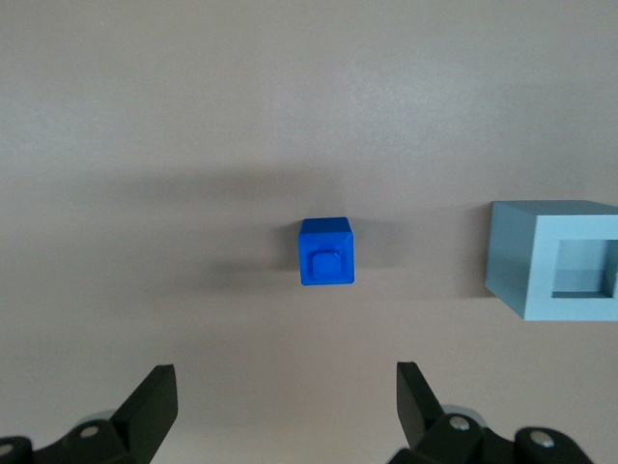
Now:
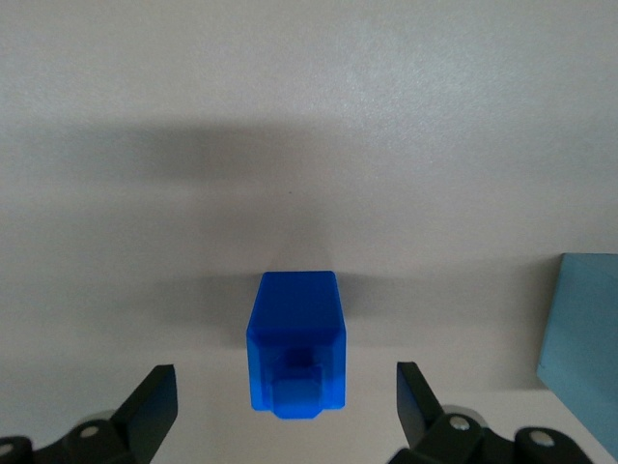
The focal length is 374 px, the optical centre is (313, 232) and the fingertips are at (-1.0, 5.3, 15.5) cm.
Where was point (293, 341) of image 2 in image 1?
[323, 240]
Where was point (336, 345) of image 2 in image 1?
[347, 240]
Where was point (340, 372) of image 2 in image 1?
[350, 257]
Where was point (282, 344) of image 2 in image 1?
[317, 242]
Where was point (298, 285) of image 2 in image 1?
[325, 222]
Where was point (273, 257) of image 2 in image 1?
[308, 209]
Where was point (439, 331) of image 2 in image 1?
[416, 256]
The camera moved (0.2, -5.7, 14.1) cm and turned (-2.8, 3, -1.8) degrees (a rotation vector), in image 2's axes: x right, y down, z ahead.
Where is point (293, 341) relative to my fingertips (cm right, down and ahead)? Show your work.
Match in image 1: (323, 240)
Lens distortion: small
With the camera's turn undone = (323, 240) rotated by (2.8, -3, 1.8) degrees = (303, 222)
Disparity in y = 222 − 341 = -119 px
Pixels from centre = 222 − 232 = -10 px
Depth = (focal length × move down − pixels from centre × move ahead) / disparity = (374 × (-5.7) − (-10) × 14.1) / (-119) = (-2131.8 − (-141)) / (-119) = -1990.8 / (-119) = 16.7 cm
Right of the camera = (x − centre x) × depth / focal length = (293 − 313) × 16.7 / 374 = -0.9 cm
Down from the camera = (y − centre y) × depth / focal length = (341 − 232) × 16.7 / 374 = 4.9 cm
From the fingertips = (right, down, depth) − fingertips = (-0.9, 4.9, 16.7) − (-1.0, 5.3, 15.5) = (0.1, -0.4, 1.2) cm
Between the fingers? maybe
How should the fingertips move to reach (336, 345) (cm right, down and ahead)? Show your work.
Match in image 1: (347, 240)
Lens distortion: small
With the camera's turn undone = (347, 240) rotated by (2.8, -3, 1.8) degrees = (327, 222)
Disparity in y = 222 − 345 = -123 px
Pixels from centre = 222 − 232 = -10 px
Depth = (focal length × move down − pixels from centre × move ahead) / disparity = (374 × (-5.7) − (-10) × 14.1) / (-123) = (-2131.8 − (-141)) / (-123) = -1990.8 / (-123) = 16.2 cm
Right of the camera = (x − centre x) × depth / focal length = (336 − 313) × 16.2 / 374 = 1.0 cm
Down from the camera = (y − centre y) × depth / focal length = (345 − 232) × 16.2 / 374 = 4.9 cm
From the fingertips = (right, down, depth) − fingertips = (1.0, 4.9, 16.2) − (-1.0, 5.3, 15.5) = (2.0, -0.4, 0.7) cm
Between the fingers? maybe
